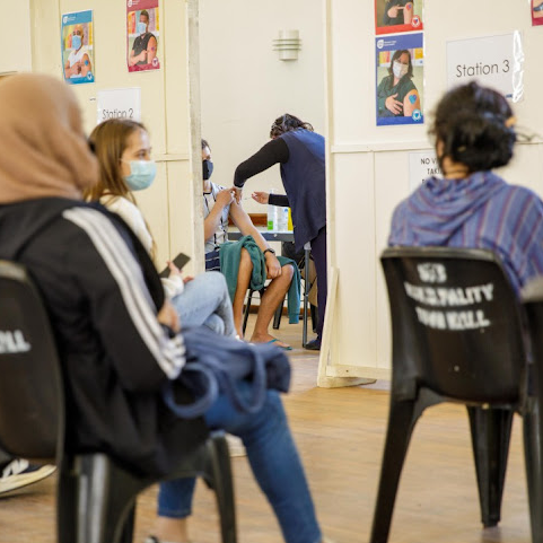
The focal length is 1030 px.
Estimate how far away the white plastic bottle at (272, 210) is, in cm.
876.6
